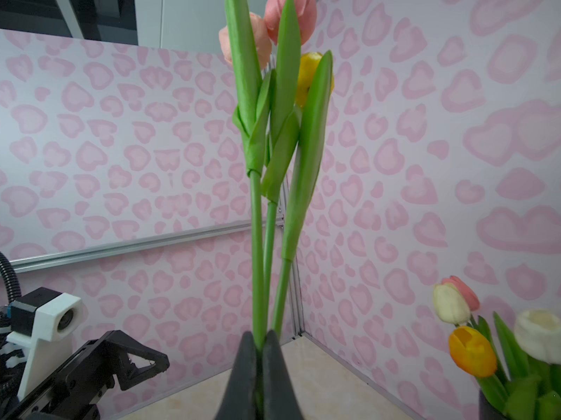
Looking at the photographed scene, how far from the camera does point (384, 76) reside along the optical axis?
0.526 metres

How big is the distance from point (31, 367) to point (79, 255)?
474 mm

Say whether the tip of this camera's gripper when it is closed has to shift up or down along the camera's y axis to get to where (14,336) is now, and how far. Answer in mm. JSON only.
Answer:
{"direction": "down", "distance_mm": 57}

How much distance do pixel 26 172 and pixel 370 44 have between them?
2.861ft

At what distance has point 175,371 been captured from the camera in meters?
0.691

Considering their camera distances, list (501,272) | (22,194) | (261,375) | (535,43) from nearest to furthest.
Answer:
(261,375)
(535,43)
(501,272)
(22,194)

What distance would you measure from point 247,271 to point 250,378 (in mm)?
770

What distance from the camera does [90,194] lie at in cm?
59.7

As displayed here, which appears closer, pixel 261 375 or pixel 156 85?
pixel 261 375

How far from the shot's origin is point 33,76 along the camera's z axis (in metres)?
0.540

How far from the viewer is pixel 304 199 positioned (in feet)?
0.342

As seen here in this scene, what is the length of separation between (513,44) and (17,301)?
2.140 feet

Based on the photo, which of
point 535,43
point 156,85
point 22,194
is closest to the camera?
point 535,43

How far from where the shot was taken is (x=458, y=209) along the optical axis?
1.437 feet

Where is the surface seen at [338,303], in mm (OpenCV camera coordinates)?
(165, 258, 712)

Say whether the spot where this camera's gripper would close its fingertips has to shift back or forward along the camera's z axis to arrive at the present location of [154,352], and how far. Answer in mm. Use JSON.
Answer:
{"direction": "forward", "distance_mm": 162}

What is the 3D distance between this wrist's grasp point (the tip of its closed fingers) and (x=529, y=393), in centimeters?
29.9

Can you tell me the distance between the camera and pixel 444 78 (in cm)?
43.6

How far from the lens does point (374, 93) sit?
54.8cm

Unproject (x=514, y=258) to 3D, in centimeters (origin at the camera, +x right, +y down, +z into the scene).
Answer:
(34.1, 6.6, 38.4)

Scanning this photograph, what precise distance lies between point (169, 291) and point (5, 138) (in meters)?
0.548

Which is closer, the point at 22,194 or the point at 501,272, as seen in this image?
the point at 501,272

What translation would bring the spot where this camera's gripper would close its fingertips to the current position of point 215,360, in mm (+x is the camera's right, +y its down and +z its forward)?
(-205, 413, 659)

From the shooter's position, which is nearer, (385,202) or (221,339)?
(385,202)

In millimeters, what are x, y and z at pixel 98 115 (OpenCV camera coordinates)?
(-509, -247, 609)

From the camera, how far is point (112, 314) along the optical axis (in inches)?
24.18

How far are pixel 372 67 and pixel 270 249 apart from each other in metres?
0.584
